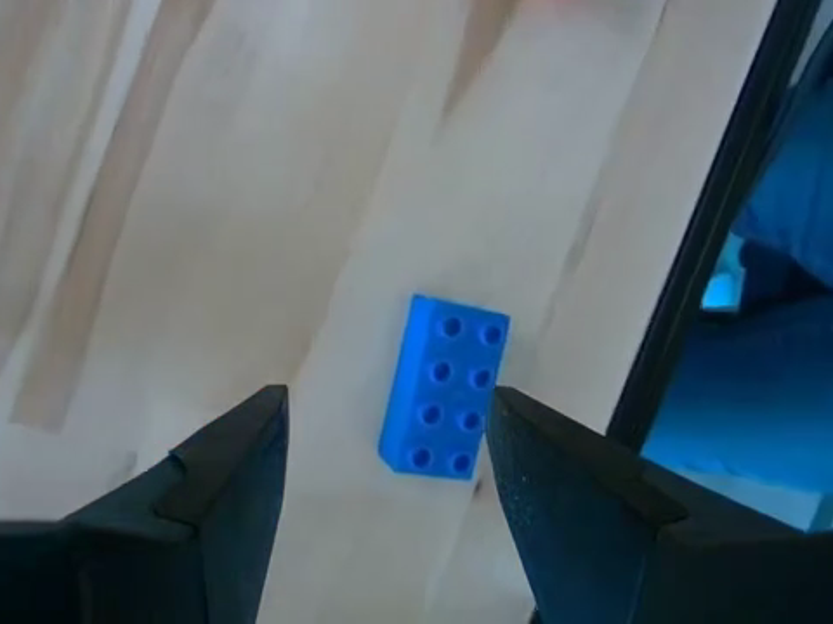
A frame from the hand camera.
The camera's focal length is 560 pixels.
### The blue block seen at <443, 385>, left of the hand or right of it? Answer in a sentence. Not visible? Then just say "not visible".
From the hand's current position, the blue block seen at <443, 385> is to the right.

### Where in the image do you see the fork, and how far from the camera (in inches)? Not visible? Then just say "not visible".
not visible

